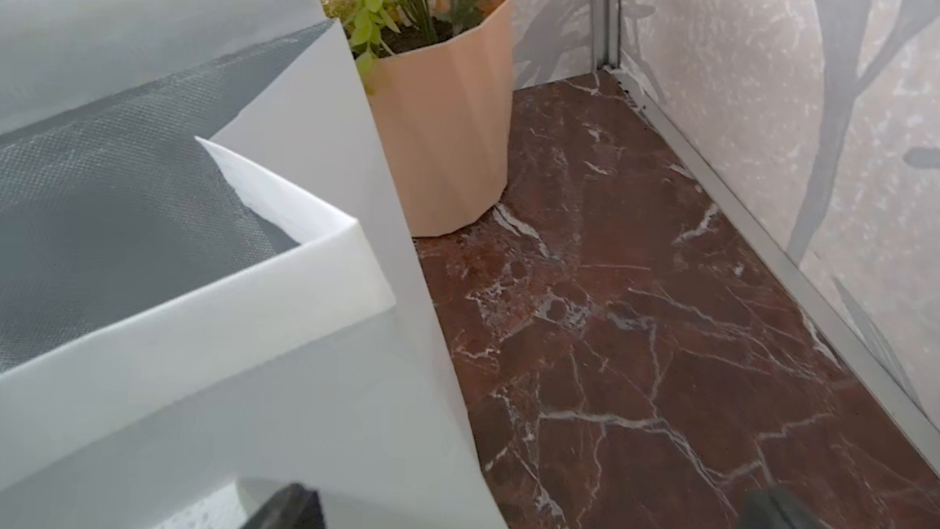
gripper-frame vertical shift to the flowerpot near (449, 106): down by 0.045m
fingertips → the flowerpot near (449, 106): 0.352m
